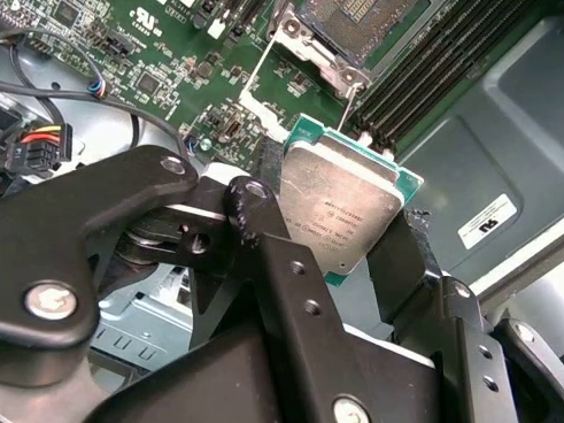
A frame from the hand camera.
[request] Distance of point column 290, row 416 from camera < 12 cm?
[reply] Yes
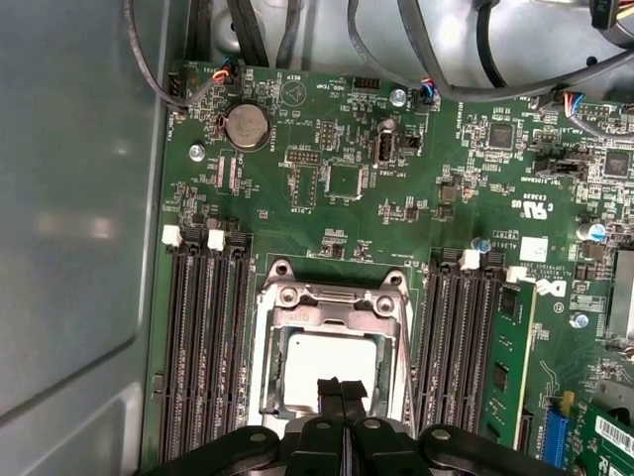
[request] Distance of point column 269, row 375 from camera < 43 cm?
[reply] Yes
